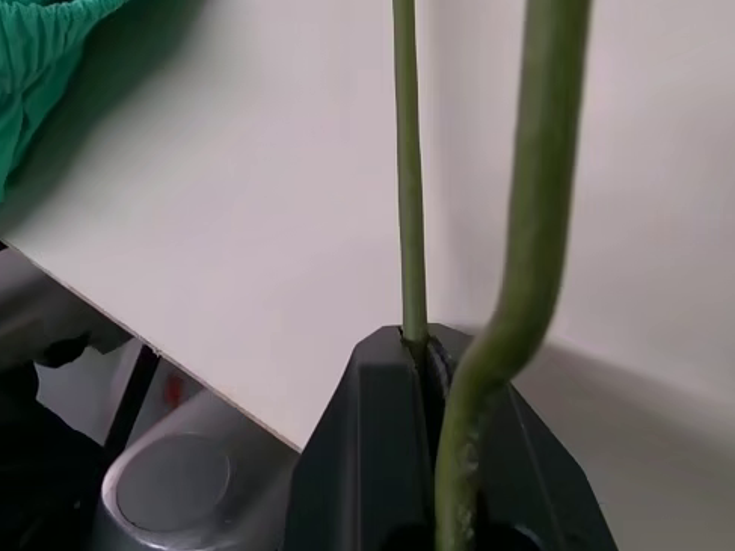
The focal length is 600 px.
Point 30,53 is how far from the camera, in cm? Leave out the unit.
13.6
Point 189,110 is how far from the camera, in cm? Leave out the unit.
14.2
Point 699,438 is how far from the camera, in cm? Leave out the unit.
8.2
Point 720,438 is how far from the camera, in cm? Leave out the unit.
8.1
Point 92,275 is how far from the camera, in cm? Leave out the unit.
15.7
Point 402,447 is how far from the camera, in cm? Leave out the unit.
6.5
